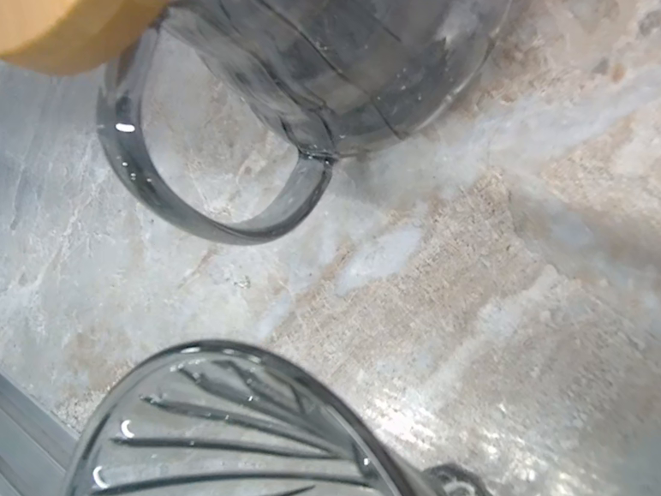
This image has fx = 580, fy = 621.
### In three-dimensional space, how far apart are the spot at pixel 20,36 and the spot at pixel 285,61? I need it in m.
About 0.056 m

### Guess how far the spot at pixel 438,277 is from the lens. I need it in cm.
About 17.4 cm

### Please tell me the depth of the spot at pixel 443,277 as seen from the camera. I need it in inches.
About 6.8 in

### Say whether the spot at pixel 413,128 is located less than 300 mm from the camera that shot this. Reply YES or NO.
YES

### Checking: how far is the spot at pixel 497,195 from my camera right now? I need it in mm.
About 163 mm

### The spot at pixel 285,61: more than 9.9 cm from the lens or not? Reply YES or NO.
YES

